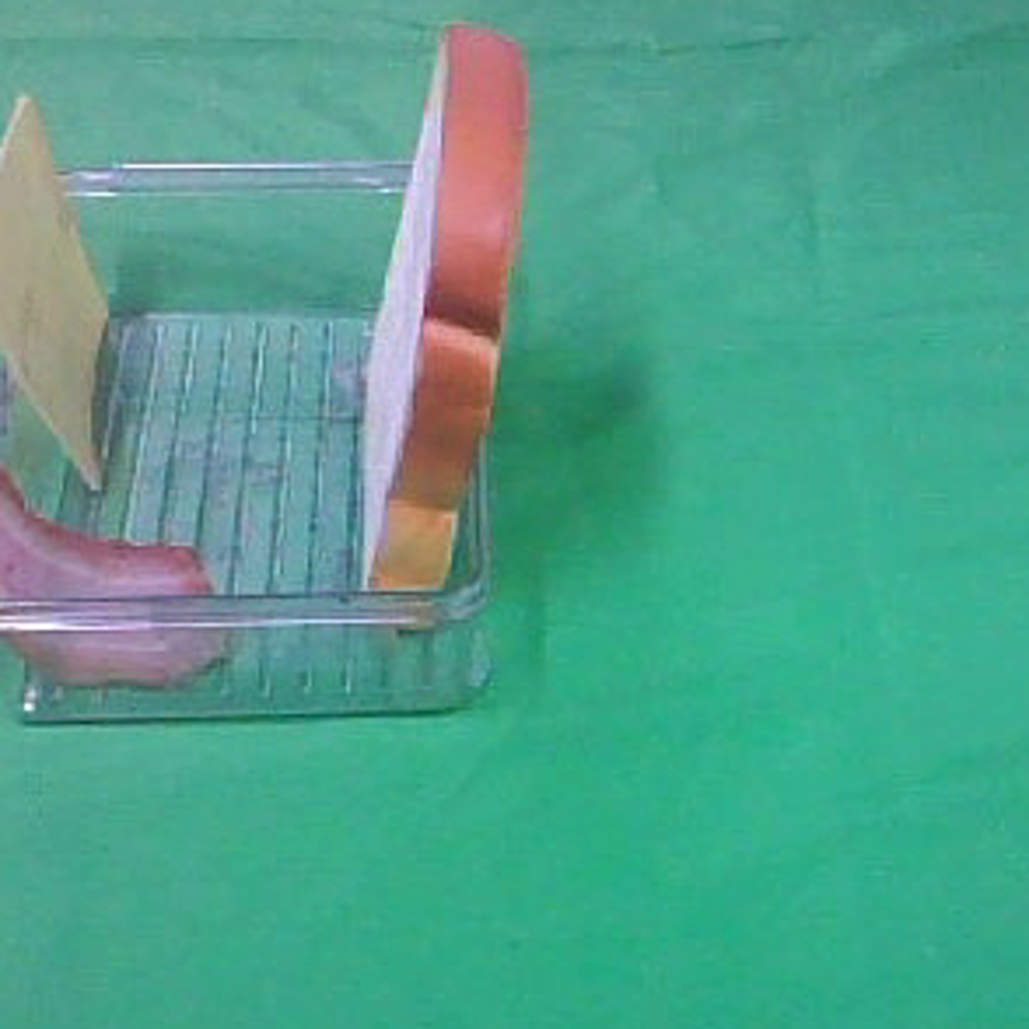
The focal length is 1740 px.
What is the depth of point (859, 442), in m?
0.54
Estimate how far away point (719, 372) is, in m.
0.56
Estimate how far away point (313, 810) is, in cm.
44.4
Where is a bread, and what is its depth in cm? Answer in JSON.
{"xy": [435, 341], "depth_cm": 41.1}
